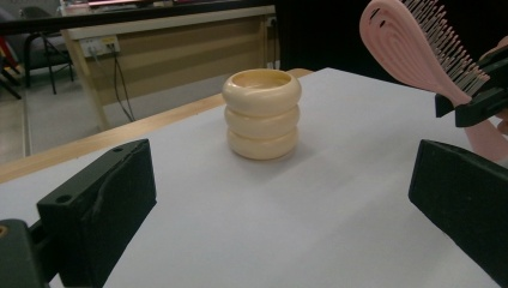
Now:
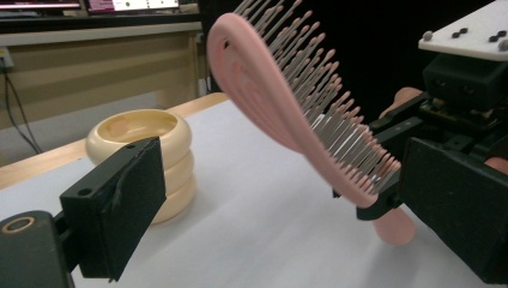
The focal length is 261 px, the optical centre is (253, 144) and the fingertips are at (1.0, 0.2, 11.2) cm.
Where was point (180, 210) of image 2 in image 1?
[284, 153]
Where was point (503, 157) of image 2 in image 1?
out of view
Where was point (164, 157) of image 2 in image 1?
[275, 105]
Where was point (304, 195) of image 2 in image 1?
[399, 137]
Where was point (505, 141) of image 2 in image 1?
out of view
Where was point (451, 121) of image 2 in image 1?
out of view
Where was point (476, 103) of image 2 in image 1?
out of view
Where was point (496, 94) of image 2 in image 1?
out of view
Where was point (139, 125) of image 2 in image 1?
[256, 82]
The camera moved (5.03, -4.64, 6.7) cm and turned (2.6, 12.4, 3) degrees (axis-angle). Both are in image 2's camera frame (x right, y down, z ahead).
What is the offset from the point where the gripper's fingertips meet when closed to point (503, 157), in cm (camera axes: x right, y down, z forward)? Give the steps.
In image 1: out of view, so can't triangulate
Depth by eye: about 16.8 cm
Right of the camera: about 16.3 cm
Down from the camera: about 0.9 cm
From the fingertips = (right, down, depth) - fingertips = (16.3, 0.9, 16.8) - (1.0, 0.2, 11.2) = (15.3, 0.7, 5.6) cm
Would the fingertips close on that exact spot? no
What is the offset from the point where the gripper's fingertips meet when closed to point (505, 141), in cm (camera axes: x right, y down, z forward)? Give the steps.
In image 1: out of view, so can't triangulate
Depth by eye: about 16.6 cm
Right of the camera = (x - centre x) * depth / focal length = (505 - 253) * 16.6 / 261 = 16.0 cm
Down from the camera = (y - centre y) * depth / focal length = (141 - 144) * 16.6 / 261 = -0.2 cm
From the fingertips = (right, down, depth) - fingertips = (16.0, -0.2, 16.6) - (1.0, 0.2, 11.2) = (15.0, -0.4, 5.4) cm
Would the fingertips close on that exact spot? no
